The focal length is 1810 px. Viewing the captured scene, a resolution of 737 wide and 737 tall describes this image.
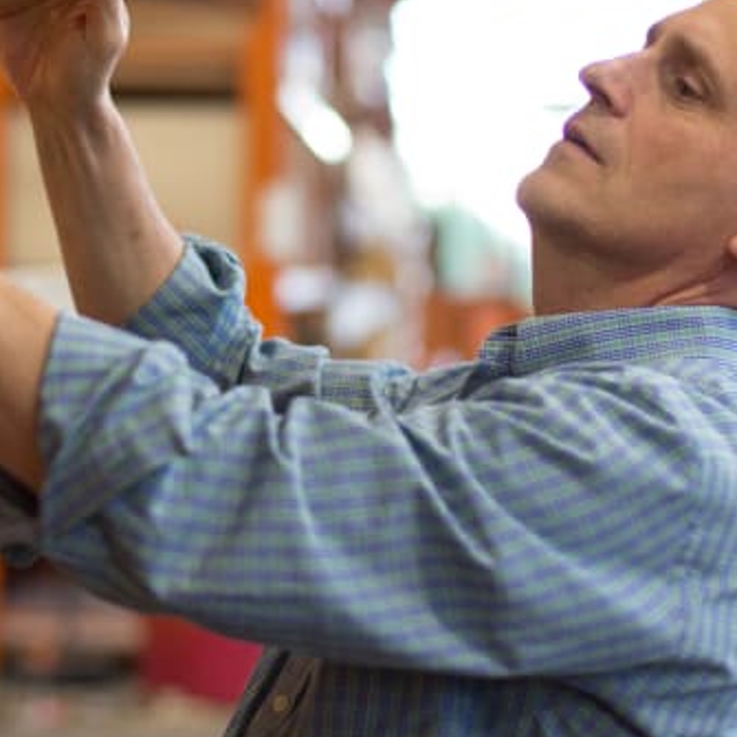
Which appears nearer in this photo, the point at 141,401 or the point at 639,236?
the point at 141,401

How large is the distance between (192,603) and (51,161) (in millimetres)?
509

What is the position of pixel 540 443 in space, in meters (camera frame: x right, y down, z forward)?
(0.13, 0.06, 1.41)

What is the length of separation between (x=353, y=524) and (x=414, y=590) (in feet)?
0.23

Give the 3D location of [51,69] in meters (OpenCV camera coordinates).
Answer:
(-0.27, -0.26, 1.55)

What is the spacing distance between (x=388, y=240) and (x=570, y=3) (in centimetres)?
1507

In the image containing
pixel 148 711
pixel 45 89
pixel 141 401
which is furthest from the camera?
pixel 148 711

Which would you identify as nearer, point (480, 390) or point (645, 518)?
point (645, 518)

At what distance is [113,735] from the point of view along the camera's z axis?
5.44 metres

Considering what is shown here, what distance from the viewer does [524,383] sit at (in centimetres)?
152

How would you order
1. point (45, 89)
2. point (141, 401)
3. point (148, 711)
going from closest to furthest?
point (141, 401)
point (45, 89)
point (148, 711)

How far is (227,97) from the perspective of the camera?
665 centimetres

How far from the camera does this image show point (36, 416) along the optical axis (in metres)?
1.27

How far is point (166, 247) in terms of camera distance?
1.71 metres

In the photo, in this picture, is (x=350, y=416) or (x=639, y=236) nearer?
(x=350, y=416)

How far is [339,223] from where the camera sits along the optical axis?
950cm

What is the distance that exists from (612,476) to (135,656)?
4941mm

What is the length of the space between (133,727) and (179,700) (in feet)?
0.75

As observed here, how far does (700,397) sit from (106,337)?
1.76ft

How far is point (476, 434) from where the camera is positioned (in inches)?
55.9

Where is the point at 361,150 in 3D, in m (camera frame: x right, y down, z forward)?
(-0.04, -1.29, 10.67)

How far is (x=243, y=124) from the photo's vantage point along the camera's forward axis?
618 cm

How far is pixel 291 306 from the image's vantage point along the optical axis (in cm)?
596
